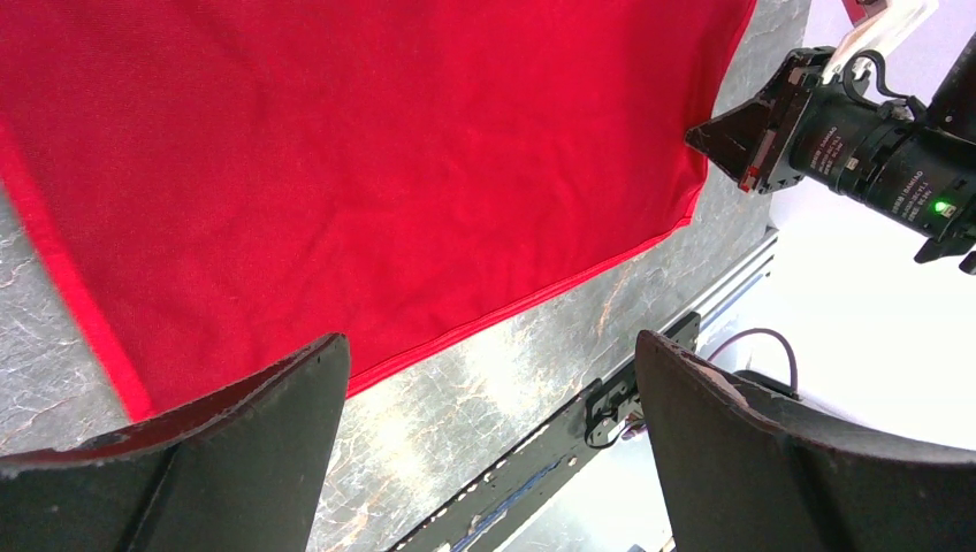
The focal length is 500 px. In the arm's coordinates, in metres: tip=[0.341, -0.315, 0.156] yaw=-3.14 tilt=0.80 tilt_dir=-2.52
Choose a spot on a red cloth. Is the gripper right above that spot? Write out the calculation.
Red cloth: at (299, 169)
Going straight down, the gripper lands at: (307, 219)
Offset right in the picture: about 0.001 m
Offset up in the picture: about 0.025 m
Picture right, in the arm's axes = (cos(yaw), sin(yaw)) = (cos(-3.14), sin(-3.14)) = (-1.000, -0.002)
Picture up, in the arm's axes = (-sin(yaw), cos(yaw)) = (0.002, -1.000)
Move = offset right * picture right + offset up * picture up = 0.001 * (-1.000, -0.002) + 0.025 * (0.002, -1.000) = (-0.001, -0.025) m
Goal = tip + move = (0.341, -0.315) + (-0.001, -0.025) = (0.340, -0.340) m
Distance to move = sqrt((-0.001)^2 + (-0.025)^2) = 0.025 m
Lined up (within 0.02 m)? 0.025 >= 0.02, so no
